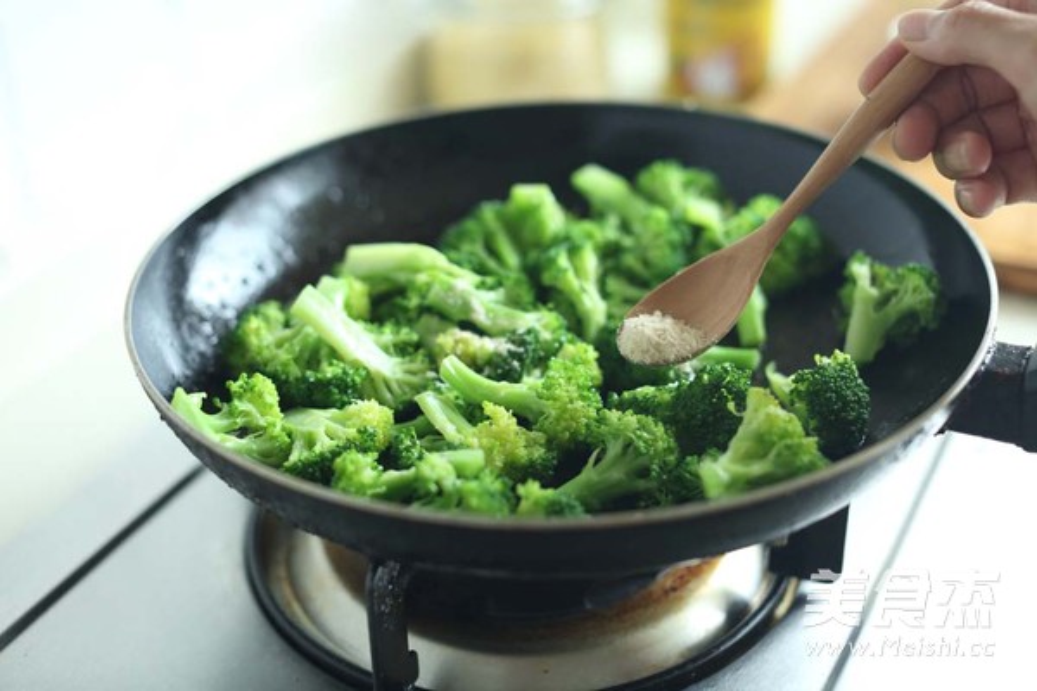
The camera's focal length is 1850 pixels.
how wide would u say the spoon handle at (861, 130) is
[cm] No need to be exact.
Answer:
~1 cm
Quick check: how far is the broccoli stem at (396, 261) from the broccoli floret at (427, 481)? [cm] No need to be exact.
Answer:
~15 cm
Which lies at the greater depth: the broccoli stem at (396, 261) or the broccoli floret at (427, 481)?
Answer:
The broccoli stem
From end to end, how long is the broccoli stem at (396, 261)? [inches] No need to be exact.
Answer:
~2 in
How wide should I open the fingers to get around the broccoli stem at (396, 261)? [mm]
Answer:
~14 mm
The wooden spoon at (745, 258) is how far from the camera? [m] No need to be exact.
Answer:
~0.60 m
